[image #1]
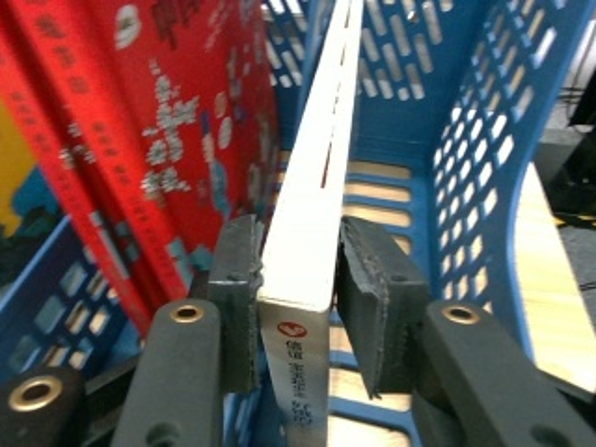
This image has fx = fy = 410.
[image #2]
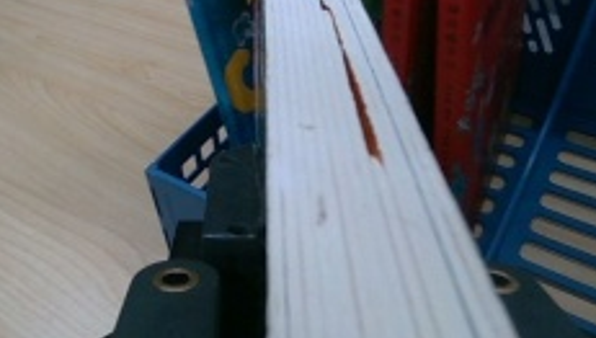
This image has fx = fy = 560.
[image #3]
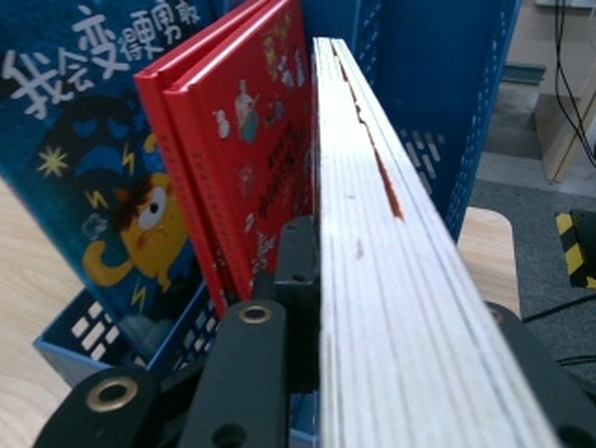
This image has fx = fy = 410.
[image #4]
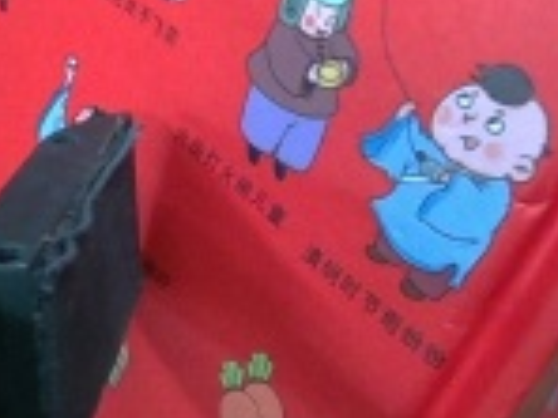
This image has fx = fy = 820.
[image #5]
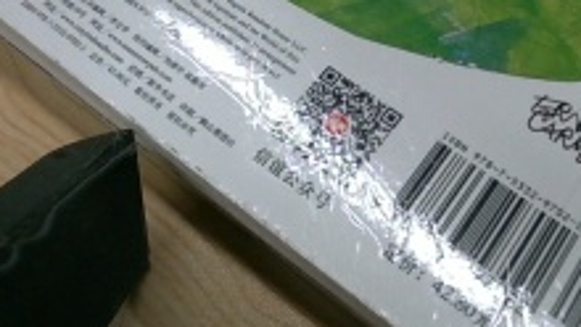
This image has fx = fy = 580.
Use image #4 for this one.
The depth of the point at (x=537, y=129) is 70 millimetres.
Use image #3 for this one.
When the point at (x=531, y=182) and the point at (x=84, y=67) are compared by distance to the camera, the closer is the point at (x=84, y=67).
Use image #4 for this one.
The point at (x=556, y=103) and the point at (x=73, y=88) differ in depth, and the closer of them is the point at (x=556, y=103).
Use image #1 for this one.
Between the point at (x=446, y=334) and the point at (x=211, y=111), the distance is 114 millimetres.
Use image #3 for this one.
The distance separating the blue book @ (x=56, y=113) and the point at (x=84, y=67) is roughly 34 millimetres.
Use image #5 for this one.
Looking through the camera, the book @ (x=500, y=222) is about 81 millimetres away.
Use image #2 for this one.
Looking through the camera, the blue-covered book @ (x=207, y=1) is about 244 millimetres away.
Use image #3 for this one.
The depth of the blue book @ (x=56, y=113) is 232 millimetres.
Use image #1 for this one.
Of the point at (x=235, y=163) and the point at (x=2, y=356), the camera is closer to the point at (x=2, y=356).
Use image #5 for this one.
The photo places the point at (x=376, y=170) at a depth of 87 millimetres.
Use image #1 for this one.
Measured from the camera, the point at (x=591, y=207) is 1147 millimetres away.
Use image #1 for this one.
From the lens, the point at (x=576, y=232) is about 1112 millimetres away.
